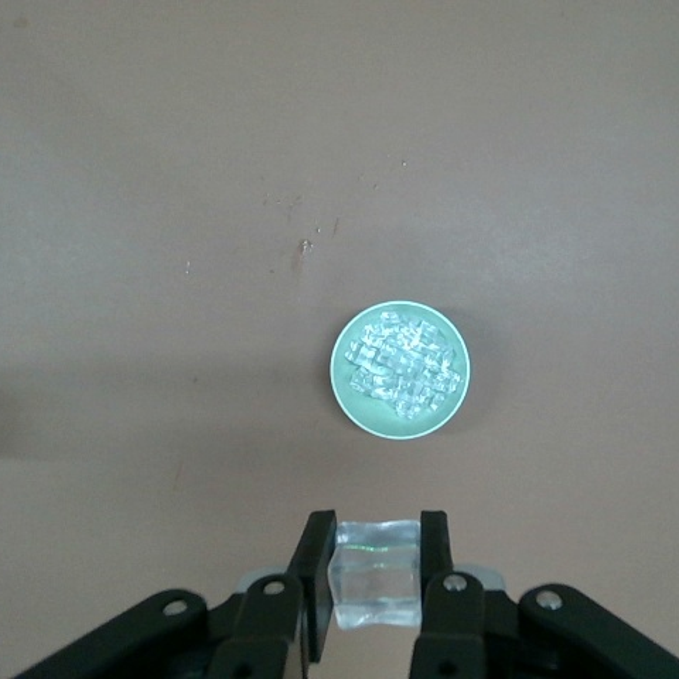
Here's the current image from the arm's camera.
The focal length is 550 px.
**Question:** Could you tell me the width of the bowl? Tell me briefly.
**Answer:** Close to 13.9cm.

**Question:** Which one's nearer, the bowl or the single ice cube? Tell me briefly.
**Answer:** Closer: the single ice cube

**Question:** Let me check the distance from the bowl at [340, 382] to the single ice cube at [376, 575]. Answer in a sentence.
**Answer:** That's roughly 41.3cm.

